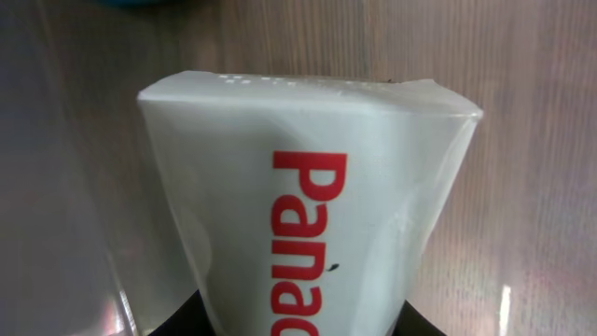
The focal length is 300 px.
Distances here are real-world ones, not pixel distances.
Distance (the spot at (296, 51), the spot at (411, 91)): 4.5 cm.
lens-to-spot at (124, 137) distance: 11.5 cm.
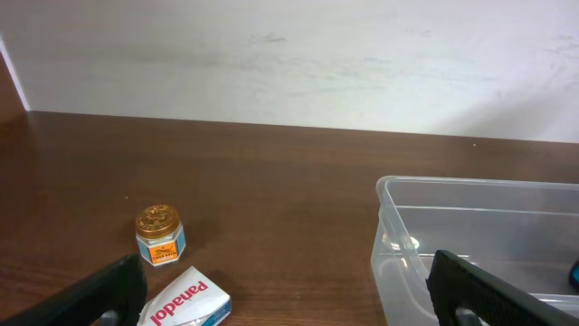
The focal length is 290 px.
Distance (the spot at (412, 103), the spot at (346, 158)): 21.5 cm.
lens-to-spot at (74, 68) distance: 57.8 cm.
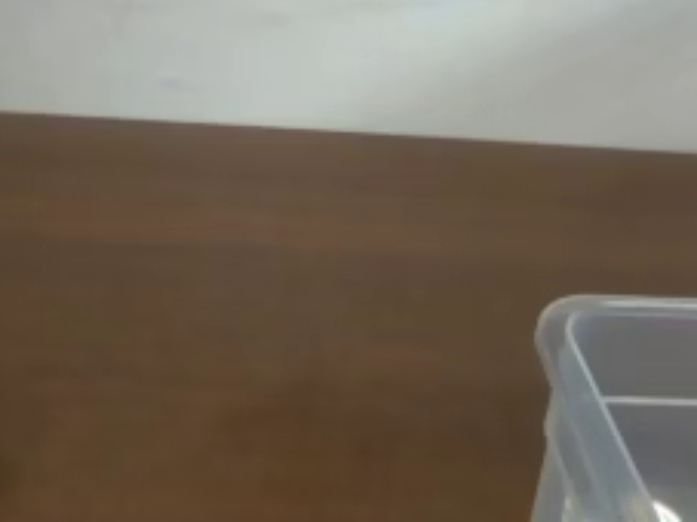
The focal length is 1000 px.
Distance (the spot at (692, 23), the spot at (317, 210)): 26.6 cm.
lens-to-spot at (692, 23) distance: 62.3 cm.
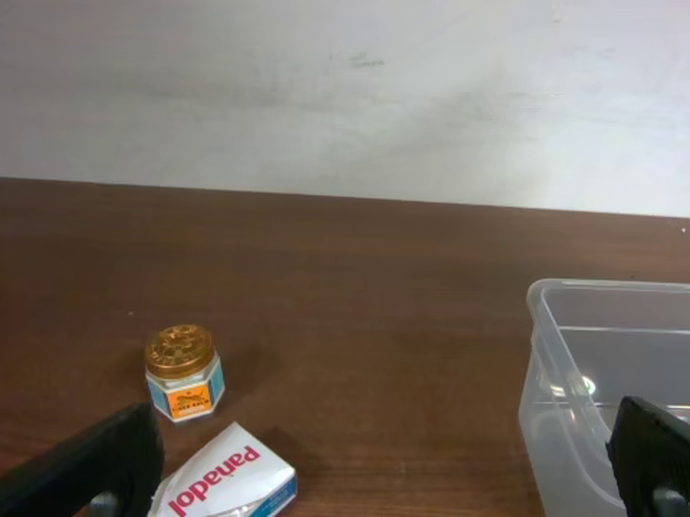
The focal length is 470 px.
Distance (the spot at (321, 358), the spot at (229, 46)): 39.9 cm.
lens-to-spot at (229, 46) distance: 55.9 cm.
